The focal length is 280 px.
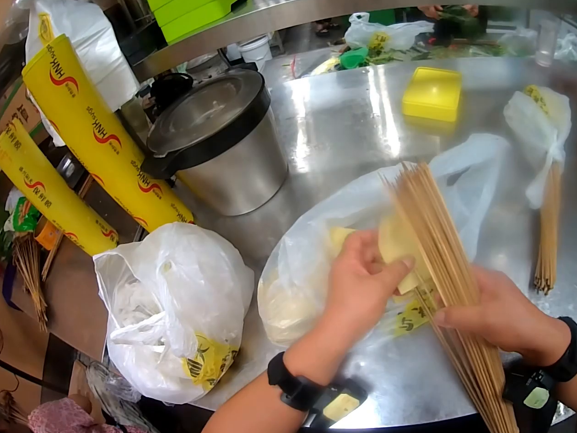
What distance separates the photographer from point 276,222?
0.48m

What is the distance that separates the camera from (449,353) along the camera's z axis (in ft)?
0.81

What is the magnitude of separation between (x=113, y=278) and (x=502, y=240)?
58.5cm

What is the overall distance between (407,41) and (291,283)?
111.6cm

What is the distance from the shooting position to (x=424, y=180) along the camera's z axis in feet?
0.81

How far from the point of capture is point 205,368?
0.951 ft

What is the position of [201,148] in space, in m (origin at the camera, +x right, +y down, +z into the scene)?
(-0.119, -0.088, 0.358)

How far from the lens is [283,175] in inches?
20.27

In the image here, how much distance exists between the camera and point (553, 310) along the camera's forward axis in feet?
0.75

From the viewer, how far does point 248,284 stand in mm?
384

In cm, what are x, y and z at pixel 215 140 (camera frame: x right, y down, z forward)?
(-10.0, -9.9, 36.2)

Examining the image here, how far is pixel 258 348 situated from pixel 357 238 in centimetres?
20.3

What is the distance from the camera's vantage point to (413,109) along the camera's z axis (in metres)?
0.50

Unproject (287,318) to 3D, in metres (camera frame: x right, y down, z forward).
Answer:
(-0.004, 0.124, 0.329)

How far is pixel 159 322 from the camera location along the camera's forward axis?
10.34 inches
